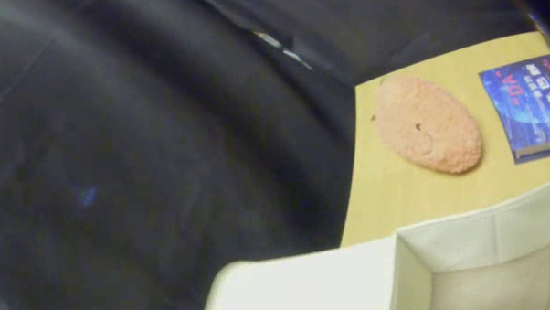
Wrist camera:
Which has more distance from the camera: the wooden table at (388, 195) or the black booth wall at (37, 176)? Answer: wooden table
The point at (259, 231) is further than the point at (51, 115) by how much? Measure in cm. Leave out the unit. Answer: 18.4
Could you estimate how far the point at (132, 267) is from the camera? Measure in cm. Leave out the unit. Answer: 37.9
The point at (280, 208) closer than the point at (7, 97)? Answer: nope
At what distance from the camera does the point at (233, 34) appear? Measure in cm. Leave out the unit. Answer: 63.9
